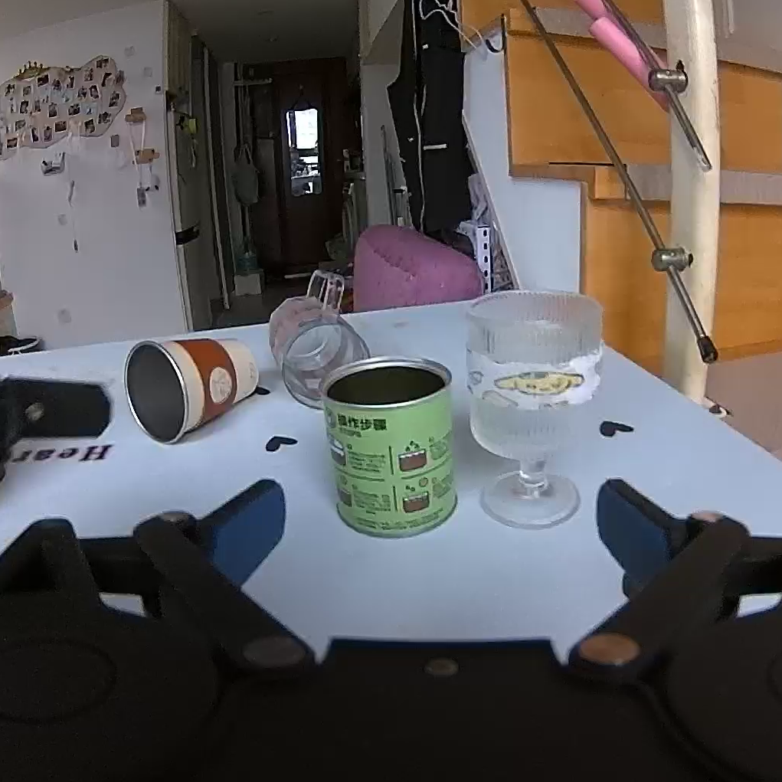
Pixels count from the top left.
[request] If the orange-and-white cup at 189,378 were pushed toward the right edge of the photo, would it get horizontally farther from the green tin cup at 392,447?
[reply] no
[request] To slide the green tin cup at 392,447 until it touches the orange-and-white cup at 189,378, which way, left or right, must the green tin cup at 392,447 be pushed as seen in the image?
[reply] left
